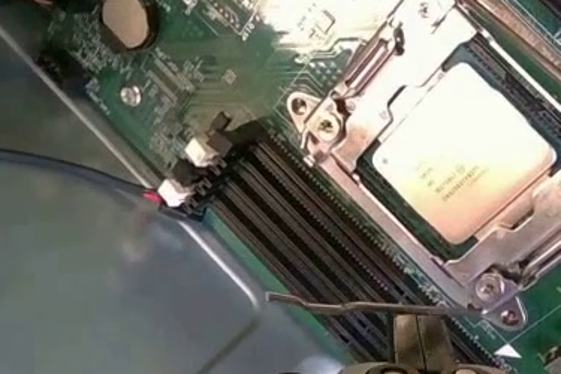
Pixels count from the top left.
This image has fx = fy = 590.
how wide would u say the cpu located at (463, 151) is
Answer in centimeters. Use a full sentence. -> Edge to edge, the cpu located at (463, 151) spans 4.2 cm.
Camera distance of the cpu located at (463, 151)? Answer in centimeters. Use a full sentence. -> Seen from the camera, the cpu located at (463, 151) lies at a depth of 16.6 cm.
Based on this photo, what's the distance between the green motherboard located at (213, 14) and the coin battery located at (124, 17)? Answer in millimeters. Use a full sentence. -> The straight-line distance between the green motherboard located at (213, 14) and the coin battery located at (124, 17) is 33 mm.
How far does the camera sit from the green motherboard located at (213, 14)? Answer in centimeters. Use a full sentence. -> The z-distance from the camera to the green motherboard located at (213, 14) is 19.2 cm.
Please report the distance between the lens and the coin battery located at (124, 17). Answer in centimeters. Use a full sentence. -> The z-distance from the camera to the coin battery located at (124, 17) is 19.9 cm.
